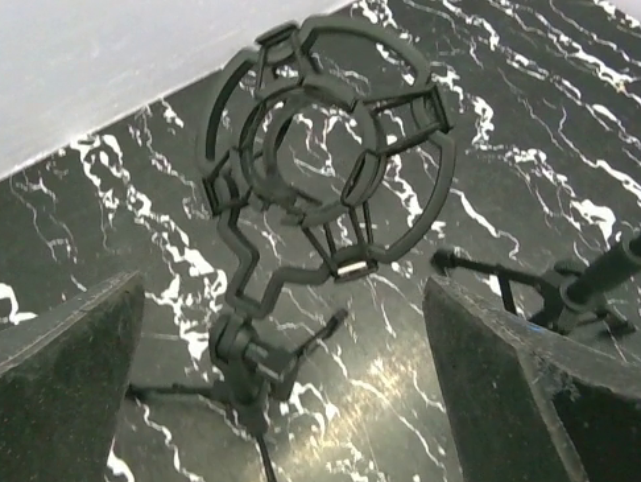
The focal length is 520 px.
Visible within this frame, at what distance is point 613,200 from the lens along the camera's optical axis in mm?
490

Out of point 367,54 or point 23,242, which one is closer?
point 23,242

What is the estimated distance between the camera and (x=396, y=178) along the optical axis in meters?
0.49

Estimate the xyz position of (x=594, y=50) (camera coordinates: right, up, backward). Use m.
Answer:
(0.305, 0.212, -0.584)

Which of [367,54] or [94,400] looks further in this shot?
[367,54]

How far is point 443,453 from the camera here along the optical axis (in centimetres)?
37.7

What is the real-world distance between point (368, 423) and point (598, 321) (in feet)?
0.68

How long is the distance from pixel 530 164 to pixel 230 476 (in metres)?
0.38

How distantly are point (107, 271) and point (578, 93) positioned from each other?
1.646 ft

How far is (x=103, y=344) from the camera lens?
11.7 cm

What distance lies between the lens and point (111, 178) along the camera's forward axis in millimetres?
467

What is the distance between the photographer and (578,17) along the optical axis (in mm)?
610

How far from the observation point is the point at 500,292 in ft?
1.44

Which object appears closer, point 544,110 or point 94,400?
point 94,400

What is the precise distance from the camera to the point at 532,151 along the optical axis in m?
0.51

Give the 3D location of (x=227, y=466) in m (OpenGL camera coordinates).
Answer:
(-0.065, -0.158, -0.363)

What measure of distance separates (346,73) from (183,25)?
0.570 feet
